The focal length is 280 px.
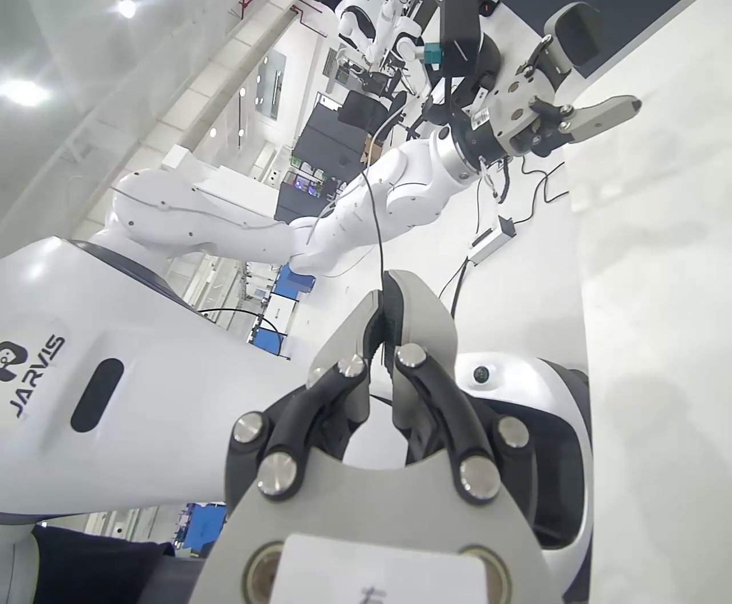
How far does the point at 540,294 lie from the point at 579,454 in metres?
0.645

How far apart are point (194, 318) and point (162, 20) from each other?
525.7 cm

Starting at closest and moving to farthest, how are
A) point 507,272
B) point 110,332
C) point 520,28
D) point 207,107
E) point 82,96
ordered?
point 110,332 → point 507,272 → point 520,28 → point 82,96 → point 207,107

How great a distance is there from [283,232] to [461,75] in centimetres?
34.9

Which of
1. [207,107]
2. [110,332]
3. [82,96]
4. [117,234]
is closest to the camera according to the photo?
[110,332]

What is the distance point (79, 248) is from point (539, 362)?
36.52 inches

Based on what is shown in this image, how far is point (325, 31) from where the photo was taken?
4.759 metres

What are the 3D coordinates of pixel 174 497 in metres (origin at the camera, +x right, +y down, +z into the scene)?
(-0.225, 0.231, 0.312)

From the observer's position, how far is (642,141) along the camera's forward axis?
0.833 ft

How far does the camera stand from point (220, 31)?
4055 millimetres

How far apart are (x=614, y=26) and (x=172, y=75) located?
529.8 centimetres

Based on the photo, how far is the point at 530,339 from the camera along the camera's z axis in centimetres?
101.7

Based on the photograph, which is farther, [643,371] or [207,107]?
[207,107]

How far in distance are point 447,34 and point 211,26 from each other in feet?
20.175

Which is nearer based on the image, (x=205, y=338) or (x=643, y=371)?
(x=643, y=371)

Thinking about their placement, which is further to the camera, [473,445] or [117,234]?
[117,234]

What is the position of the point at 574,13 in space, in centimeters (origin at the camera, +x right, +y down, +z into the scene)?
(18.0, -24.8, 19.5)

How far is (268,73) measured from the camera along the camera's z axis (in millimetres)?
4935

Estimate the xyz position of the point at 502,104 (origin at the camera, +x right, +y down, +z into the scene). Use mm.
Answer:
(132, -191, 245)

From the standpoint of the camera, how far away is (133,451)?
0.267 m

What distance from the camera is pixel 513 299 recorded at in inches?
45.39

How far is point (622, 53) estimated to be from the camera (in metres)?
0.992

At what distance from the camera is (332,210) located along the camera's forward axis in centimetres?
42.9
